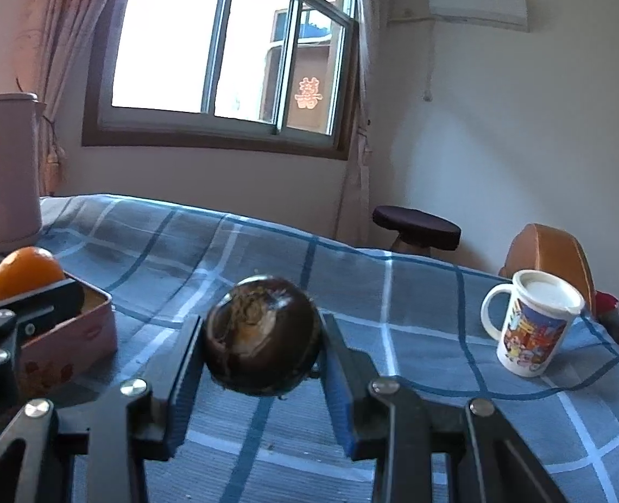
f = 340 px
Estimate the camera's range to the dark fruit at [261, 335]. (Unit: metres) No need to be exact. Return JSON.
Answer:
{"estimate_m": 0.1}
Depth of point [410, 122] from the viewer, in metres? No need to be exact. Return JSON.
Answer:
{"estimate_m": 2.4}
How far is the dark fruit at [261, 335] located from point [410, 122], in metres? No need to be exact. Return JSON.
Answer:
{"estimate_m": 2.6}
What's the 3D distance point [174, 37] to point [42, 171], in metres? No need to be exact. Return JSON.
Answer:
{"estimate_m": 0.9}
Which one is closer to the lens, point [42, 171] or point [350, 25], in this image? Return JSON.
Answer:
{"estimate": "point [42, 171]"}
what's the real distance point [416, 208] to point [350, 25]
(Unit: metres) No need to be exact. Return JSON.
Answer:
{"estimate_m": 1.5}
